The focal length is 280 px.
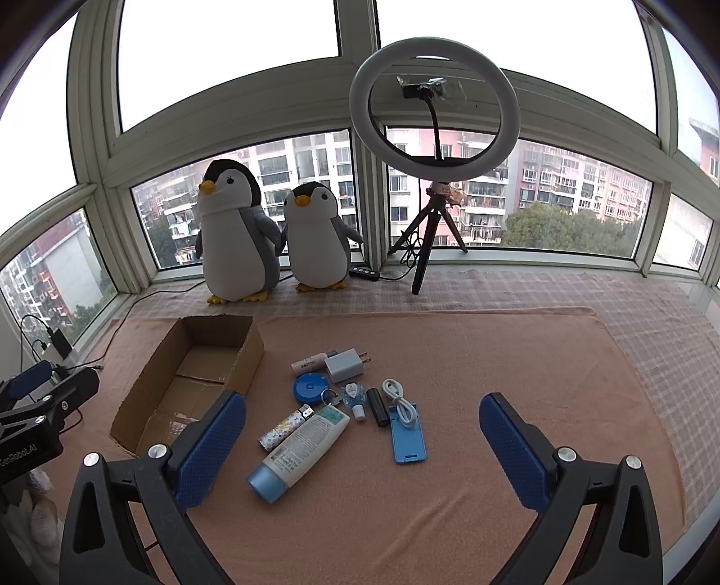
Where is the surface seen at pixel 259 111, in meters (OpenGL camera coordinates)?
(-0.190, 0.374, -0.395)

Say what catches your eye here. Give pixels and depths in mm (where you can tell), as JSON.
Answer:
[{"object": "ring light", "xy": [434, 101]}, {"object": "blue stand", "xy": [407, 437], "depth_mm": 304}]

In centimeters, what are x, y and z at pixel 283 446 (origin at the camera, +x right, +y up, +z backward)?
(-8.8, -15.2, -28.0)

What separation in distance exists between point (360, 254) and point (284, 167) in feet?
0.888

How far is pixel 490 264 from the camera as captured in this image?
611 mm

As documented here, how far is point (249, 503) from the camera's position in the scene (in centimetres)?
24.4

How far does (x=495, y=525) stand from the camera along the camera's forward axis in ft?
0.665

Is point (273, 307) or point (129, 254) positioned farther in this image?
point (129, 254)

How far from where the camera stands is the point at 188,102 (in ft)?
1.196

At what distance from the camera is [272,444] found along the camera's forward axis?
0.299m

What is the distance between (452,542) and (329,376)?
0.904 ft

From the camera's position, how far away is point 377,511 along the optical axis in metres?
0.238

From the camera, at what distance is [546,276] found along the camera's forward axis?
22.21 inches

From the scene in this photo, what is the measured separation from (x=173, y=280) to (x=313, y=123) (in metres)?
0.578

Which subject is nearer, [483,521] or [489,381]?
[483,521]

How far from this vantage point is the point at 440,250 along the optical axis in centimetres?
63.6

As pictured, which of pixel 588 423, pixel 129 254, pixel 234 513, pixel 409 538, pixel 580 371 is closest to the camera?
pixel 409 538

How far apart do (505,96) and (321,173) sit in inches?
15.83
